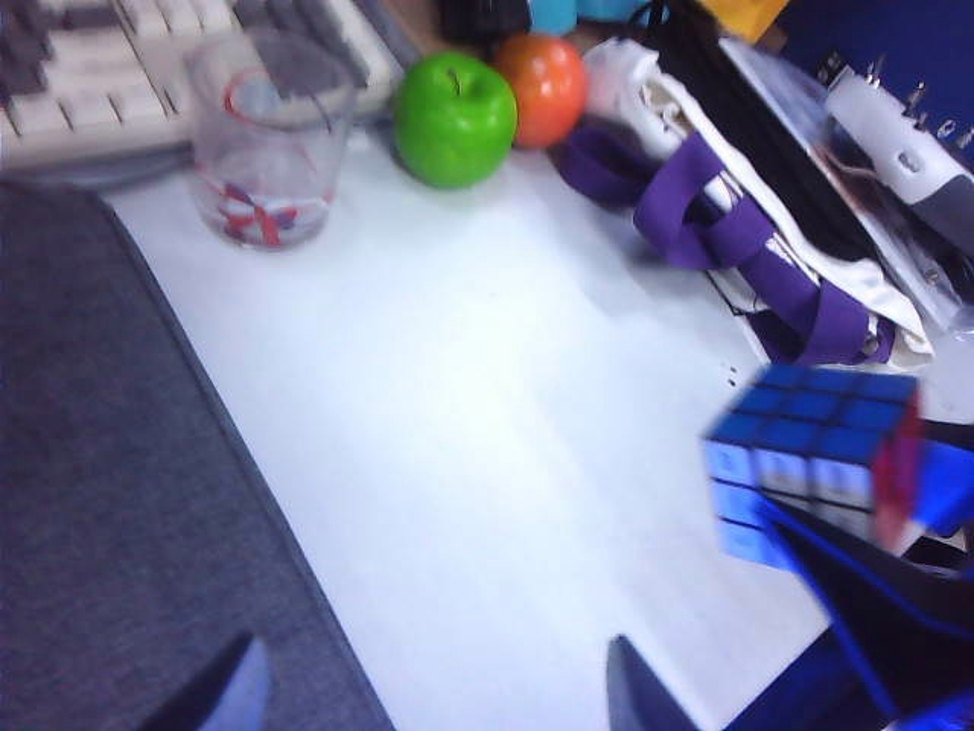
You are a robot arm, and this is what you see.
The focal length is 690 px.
Query: If you walked around to the far side and faced the camera, would the cube @ (824, 440) be on your right or left relative to the green apple? Format: JSON
Result: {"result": "left"}
Query: If the left and right halves of the photo were swapped, would the cube @ (824, 440) end up in the right half? Format: JSON
Result: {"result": "no"}
